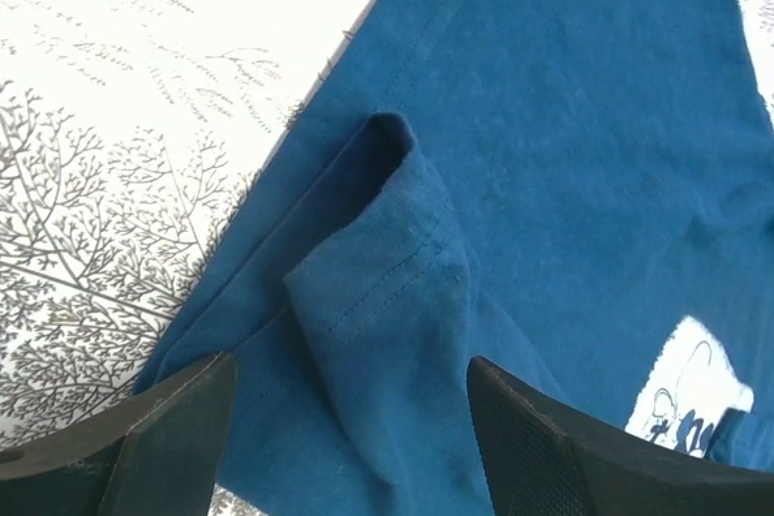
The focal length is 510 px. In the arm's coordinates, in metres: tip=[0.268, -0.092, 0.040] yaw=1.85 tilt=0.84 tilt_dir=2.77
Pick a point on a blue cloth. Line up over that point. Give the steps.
Blue cloth: pixel (573, 196)
Where the gripper would land: (330, 358)
Offset right in the image: about 0.129 m
Offset up in the image: about 0.047 m
Image right, in the arm's axes = (cos(yaw), sin(yaw)) = (cos(1.85), sin(1.85)) = (-0.276, 0.961)
Image up, in the arm's axes = (-sin(yaw), cos(yaw)) = (-0.961, -0.276)
Move = offset right * image right + offset up * image up = 0.129 * (-0.276, 0.961) + 0.047 * (-0.961, -0.276) = (-0.081, 0.111) m
New position = tip + move = (0.268, -0.092) + (-0.081, 0.111) = (0.187, 0.019) m
Length of the move = sqrt((-0.081)^2 + 0.111^2) = 0.137 m
Lined up already (within 0.02 m)? 0.137 >= 0.02, so no
